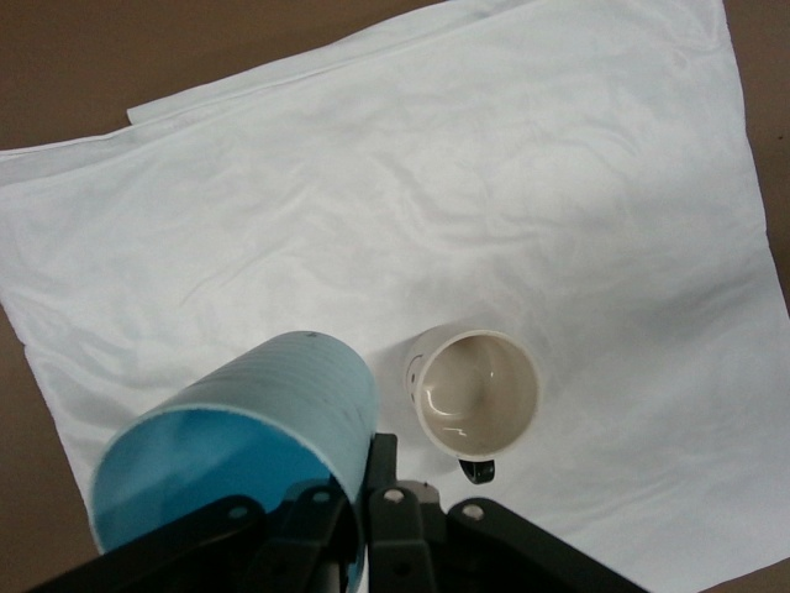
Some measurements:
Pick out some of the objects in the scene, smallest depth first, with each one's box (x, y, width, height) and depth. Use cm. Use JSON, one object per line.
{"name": "white cloth", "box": [0, 0, 790, 592], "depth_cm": 42.2}
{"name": "white mug", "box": [402, 324, 139, 159], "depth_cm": 42.8}

